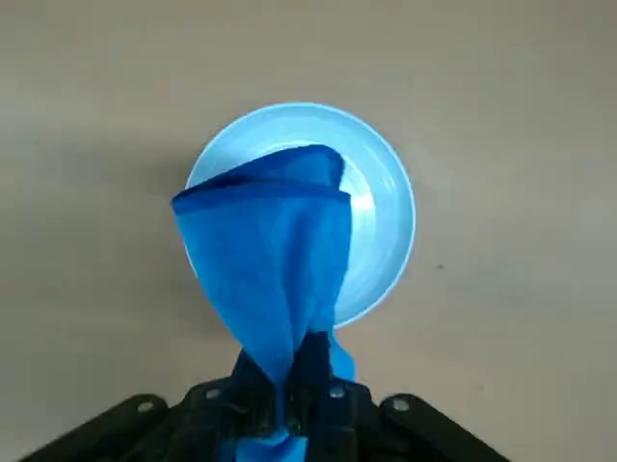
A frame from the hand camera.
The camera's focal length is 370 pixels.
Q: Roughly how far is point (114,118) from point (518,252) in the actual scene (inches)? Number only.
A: 15.2
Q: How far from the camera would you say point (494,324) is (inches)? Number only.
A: 14.5
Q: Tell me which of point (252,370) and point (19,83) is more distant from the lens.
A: point (19,83)
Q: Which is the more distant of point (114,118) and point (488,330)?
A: point (488,330)
